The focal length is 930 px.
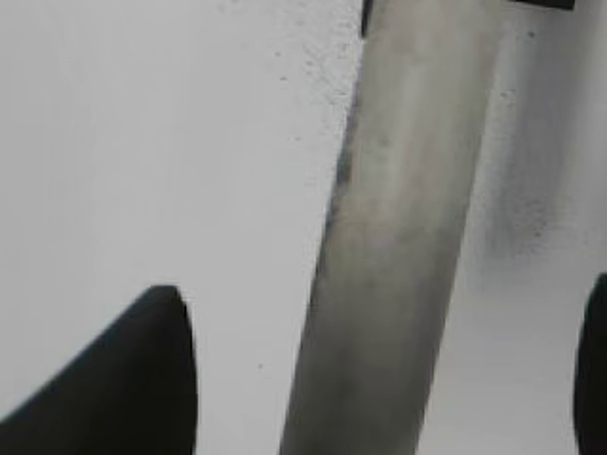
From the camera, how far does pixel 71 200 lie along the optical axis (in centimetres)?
28.5

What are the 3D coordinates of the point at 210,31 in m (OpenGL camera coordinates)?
(-0.026, 0.055, -0.262)

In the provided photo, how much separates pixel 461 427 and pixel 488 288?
0.157 feet

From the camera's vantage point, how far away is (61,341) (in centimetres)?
30.2

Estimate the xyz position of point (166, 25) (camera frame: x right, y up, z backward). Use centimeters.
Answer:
(-3.8, 5.7, -26.3)

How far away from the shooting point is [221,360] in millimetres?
297

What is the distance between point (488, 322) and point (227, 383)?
8.3 cm

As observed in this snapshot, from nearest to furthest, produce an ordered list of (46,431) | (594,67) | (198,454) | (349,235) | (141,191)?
1. (46,431)
2. (349,235)
3. (594,67)
4. (141,191)
5. (198,454)

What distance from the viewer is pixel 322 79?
10.32 inches

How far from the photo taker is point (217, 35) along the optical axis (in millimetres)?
262

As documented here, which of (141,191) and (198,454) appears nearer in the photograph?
(141,191)

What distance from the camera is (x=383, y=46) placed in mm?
118

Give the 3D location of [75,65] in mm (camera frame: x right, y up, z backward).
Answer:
(-64, 46, -271)

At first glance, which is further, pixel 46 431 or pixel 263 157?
pixel 263 157

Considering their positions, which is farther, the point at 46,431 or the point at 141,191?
the point at 141,191

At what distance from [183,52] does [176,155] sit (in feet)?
0.100

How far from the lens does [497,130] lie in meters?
0.260

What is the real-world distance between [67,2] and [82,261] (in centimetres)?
7.7

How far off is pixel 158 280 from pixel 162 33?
0.246 ft

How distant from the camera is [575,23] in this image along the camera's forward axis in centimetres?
24.7

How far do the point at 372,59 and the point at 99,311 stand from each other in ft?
0.642

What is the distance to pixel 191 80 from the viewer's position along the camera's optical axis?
26.8cm

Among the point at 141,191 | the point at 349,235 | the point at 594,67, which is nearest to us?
the point at 349,235
